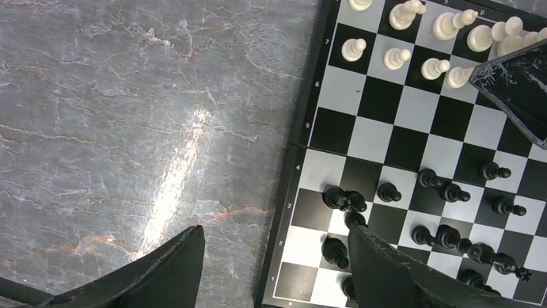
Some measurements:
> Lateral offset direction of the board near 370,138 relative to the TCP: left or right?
right
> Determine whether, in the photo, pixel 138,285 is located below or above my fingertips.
below
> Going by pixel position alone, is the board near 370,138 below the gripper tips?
no
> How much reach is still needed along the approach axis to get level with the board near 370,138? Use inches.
4.9 inches
